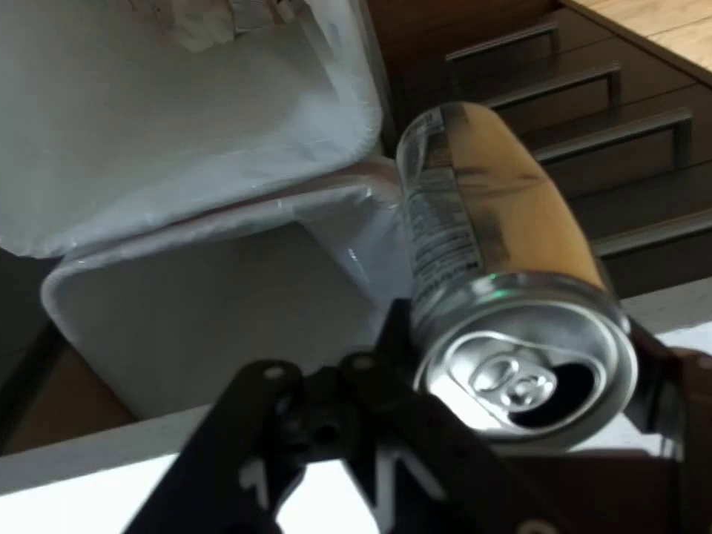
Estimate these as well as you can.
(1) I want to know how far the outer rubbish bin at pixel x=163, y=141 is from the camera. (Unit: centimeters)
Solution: Maybe 58.4 centimeters.
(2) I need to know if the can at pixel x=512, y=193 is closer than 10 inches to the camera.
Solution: yep
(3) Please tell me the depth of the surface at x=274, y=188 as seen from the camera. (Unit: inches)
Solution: 19.0 inches, roughly.
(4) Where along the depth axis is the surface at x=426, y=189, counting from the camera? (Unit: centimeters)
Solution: I'd say 18.2 centimeters.
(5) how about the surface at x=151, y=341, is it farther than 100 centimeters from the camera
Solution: nope
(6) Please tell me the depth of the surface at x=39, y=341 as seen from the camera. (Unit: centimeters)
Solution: Around 57.8 centimeters.
